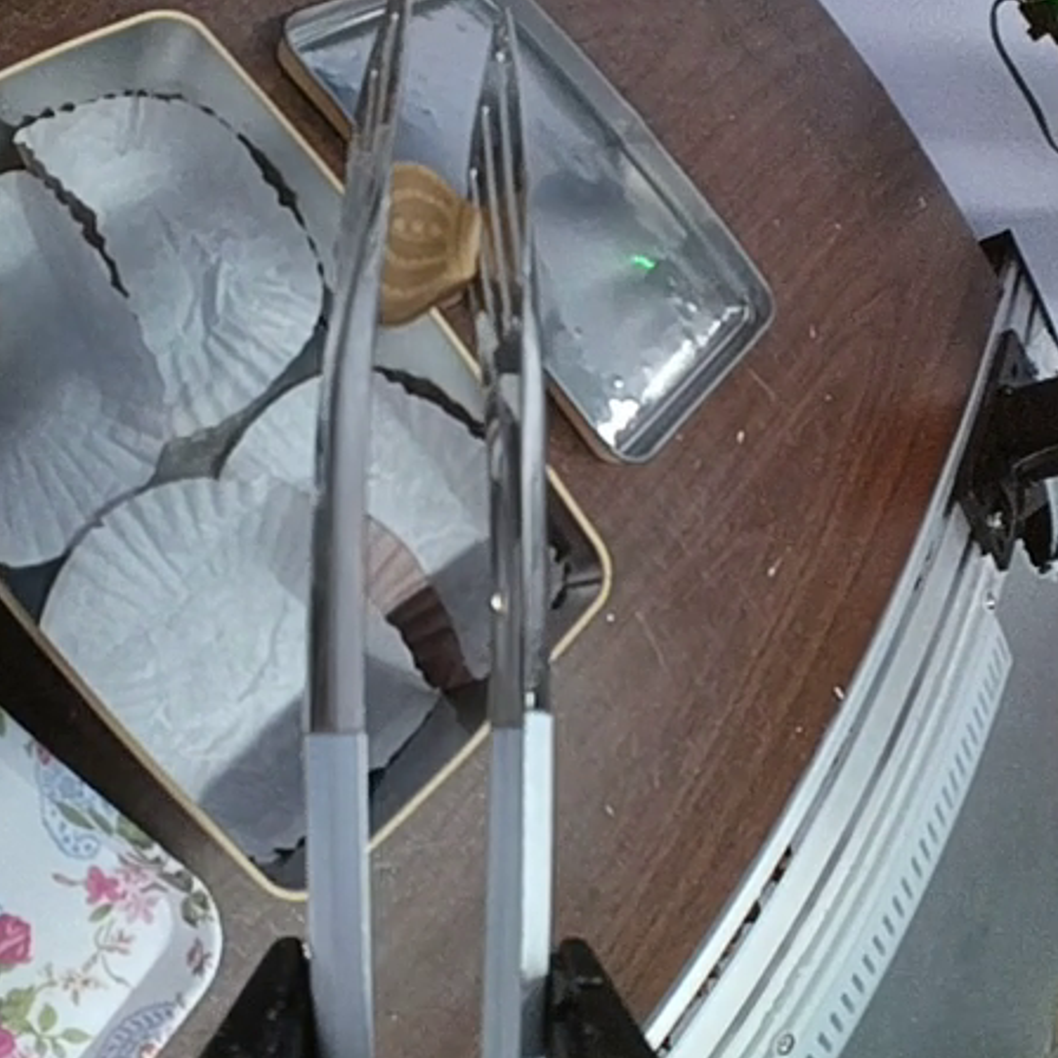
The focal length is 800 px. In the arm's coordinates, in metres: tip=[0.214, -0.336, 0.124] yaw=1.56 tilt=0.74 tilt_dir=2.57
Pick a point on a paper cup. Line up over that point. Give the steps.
Paper cup: pixel (199, 612)
Spot straight below the gripper: (429, 976)
Error right in the picture: about -0.013 m
Error up in the picture: about 0.059 m
Picture right, in the arm's axes = (cos(yaw), sin(yaw)) = (cos(1.56), sin(1.56)) = (0.011, 1.000)
Picture up, in the arm's axes = (-sin(yaw), cos(yaw)) = (-1.000, 0.011)
Move = error right * picture right + error up * picture up = -0.013 * (0.011, 1.000) + 0.059 * (-1.000, 0.011) = (-0.059, -0.012) m
New position = tip + move = (0.214, -0.336) + (-0.059, -0.012) = (0.155, -0.348) m
Distance to move = sqrt((-0.059)^2 + (-0.012)^2) = 0.060 m
Already lined up (within 0.02 m)? 0.060 >= 0.02, so no
